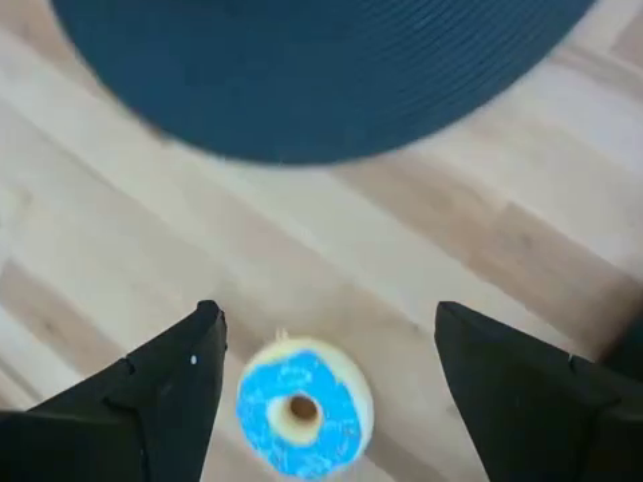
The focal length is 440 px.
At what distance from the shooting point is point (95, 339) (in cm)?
29.3

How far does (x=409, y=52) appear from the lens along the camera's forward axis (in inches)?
9.38

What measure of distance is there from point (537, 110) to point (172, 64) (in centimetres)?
21.1

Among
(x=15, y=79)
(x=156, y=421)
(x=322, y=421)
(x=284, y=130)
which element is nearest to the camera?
(x=156, y=421)

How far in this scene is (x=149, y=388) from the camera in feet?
0.205

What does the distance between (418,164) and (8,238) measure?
29.2 centimetres

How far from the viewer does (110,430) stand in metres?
0.050

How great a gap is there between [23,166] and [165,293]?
0.143 m

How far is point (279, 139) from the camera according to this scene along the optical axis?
0.255 m

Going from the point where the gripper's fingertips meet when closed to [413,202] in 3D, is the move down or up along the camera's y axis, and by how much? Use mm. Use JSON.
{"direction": "up", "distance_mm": 40}

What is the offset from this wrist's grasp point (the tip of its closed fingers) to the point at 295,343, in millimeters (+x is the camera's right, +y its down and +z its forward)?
(-18, 41, 142)

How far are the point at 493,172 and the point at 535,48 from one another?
64mm

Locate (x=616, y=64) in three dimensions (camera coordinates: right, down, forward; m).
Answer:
(0.146, -0.087, 0.224)

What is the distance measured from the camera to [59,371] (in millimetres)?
301

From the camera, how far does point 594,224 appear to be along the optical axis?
23.0 centimetres

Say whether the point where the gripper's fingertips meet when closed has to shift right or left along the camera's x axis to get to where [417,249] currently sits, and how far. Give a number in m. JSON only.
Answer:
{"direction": "right", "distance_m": 0.050}

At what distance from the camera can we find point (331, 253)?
10.10 inches

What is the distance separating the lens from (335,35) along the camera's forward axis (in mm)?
245

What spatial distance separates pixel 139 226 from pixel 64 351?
111 millimetres

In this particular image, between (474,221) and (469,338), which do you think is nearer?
(469,338)

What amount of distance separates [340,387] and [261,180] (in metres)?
0.127

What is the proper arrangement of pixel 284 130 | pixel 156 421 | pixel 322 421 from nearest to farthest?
pixel 156 421 → pixel 322 421 → pixel 284 130

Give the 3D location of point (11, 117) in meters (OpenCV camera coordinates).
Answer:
(-0.223, -0.089, 0.295)

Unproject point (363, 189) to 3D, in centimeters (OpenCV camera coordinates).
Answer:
(2.4, -2.9, 25.1)

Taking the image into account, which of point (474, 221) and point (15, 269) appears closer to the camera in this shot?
point (474, 221)

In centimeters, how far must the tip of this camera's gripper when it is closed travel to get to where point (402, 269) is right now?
14.6

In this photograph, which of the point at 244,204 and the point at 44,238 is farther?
the point at 44,238
